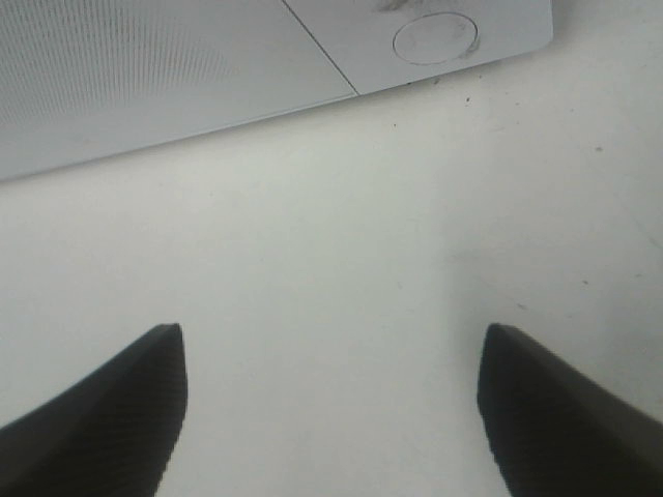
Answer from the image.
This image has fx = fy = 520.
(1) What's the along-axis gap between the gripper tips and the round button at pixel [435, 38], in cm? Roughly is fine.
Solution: 14 cm
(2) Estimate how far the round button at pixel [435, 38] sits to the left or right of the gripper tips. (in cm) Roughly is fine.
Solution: 5 cm right
